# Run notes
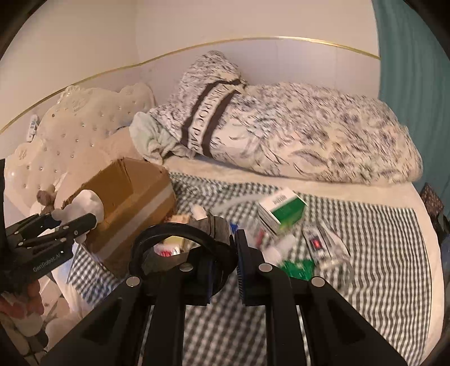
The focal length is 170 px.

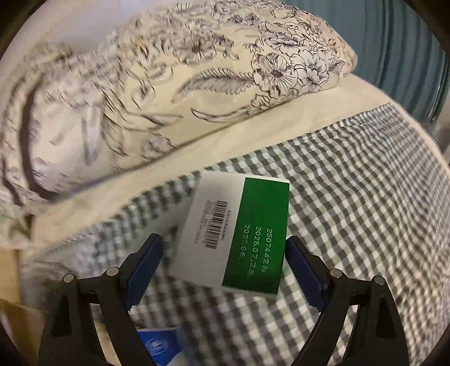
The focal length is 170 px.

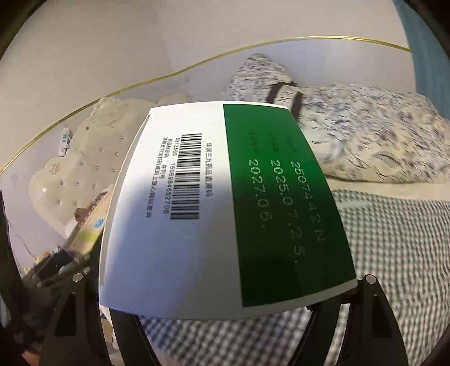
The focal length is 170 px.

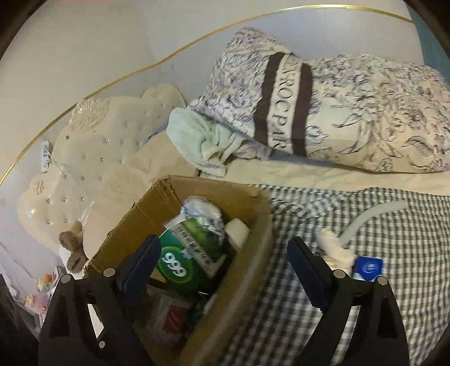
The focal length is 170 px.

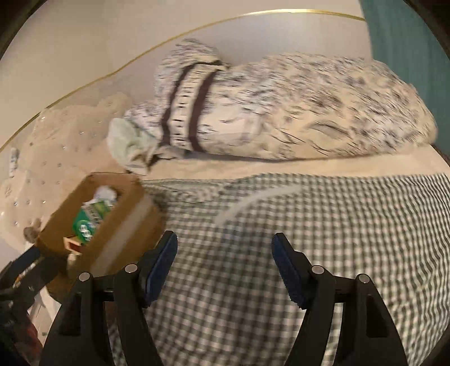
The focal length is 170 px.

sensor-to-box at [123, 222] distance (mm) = 256
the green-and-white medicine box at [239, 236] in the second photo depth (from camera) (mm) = 113
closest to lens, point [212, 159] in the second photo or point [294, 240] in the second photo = point [294, 240] in the second photo
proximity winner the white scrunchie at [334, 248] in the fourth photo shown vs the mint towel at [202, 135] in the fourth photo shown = white scrunchie
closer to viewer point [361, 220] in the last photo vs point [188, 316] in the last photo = point [188, 316] in the last photo
